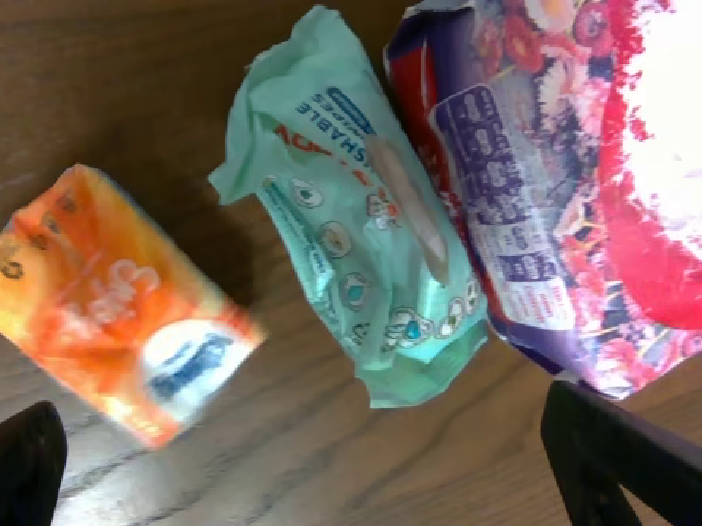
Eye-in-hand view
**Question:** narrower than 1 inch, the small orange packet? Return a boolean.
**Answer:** False

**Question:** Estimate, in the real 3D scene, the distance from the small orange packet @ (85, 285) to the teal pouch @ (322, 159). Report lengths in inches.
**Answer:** Around 2.9 inches.

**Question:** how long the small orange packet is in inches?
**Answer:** Around 2.9 inches.

